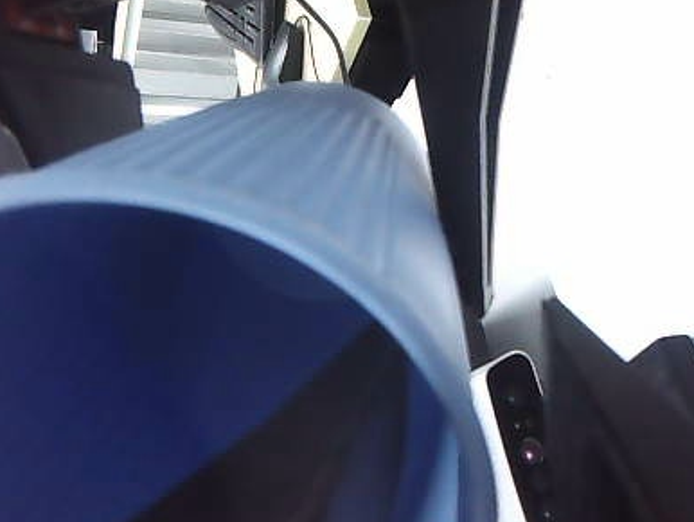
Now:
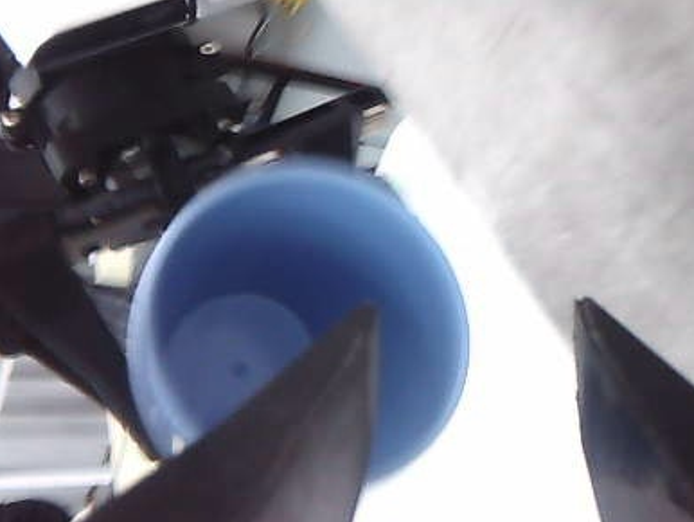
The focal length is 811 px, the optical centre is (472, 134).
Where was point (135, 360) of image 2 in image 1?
moved
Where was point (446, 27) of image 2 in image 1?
out of view
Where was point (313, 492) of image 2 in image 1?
on the gripper
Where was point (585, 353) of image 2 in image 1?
on the gripper
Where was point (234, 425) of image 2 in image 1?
on the gripper
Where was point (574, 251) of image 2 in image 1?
out of view
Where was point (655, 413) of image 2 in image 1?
on the gripper
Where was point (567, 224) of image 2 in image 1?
out of view
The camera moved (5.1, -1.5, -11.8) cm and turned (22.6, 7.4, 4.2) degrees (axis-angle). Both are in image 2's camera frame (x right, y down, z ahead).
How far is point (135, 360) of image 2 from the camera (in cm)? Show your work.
In image 1: it moved, so can't triangulate
Depth ≈ 15.1 cm
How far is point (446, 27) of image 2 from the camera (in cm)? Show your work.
In image 1: out of view, so can't triangulate
Depth ≈ 57.7 cm
